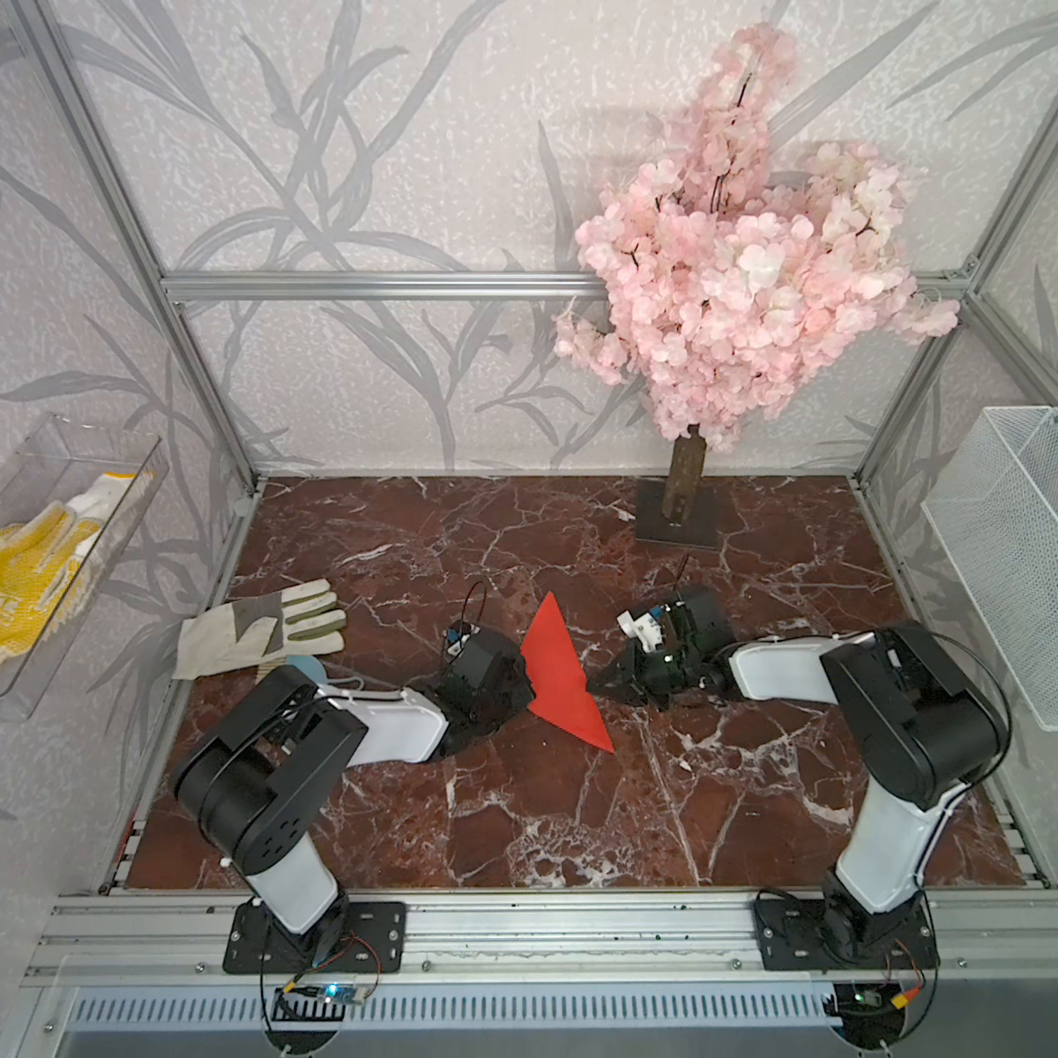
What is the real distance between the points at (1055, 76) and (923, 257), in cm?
23.1
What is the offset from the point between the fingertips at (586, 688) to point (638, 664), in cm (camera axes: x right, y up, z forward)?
6.3, 4.8, -6.6
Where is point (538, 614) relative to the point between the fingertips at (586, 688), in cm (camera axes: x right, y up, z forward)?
-6.8, 9.2, 10.4
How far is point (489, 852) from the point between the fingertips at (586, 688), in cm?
24.8
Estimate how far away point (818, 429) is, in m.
1.209
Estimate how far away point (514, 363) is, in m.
1.093
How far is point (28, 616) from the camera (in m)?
0.648
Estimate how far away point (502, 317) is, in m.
1.031
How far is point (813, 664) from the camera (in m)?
0.592
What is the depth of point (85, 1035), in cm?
70.4
